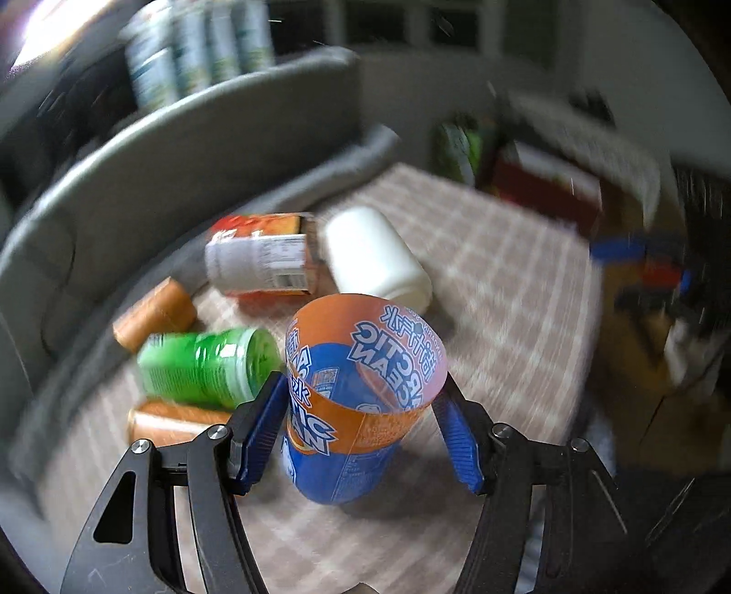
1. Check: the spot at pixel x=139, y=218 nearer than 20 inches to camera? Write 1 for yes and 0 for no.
1
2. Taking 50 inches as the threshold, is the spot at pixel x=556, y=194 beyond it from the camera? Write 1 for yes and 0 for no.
0
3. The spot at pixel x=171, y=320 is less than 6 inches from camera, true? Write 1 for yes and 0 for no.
0
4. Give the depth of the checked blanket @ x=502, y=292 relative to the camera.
Somewhere near 10.2 inches.
